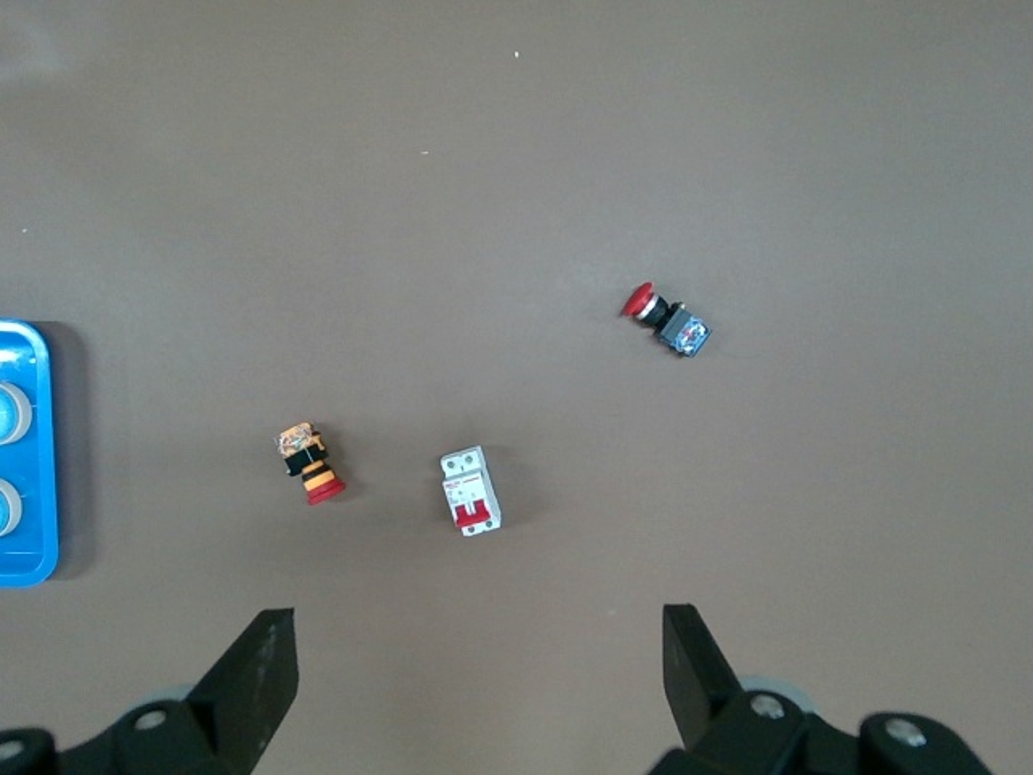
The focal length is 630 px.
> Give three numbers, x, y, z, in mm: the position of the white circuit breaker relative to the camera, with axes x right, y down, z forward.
(-46, 84, 564)
